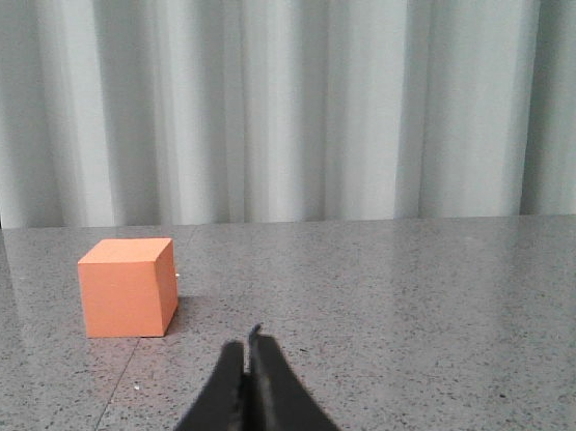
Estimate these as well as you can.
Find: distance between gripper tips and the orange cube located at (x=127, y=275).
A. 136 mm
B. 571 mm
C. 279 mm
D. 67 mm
C
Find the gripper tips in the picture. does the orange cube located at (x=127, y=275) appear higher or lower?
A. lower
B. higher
B
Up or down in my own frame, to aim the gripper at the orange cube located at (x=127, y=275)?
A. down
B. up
A
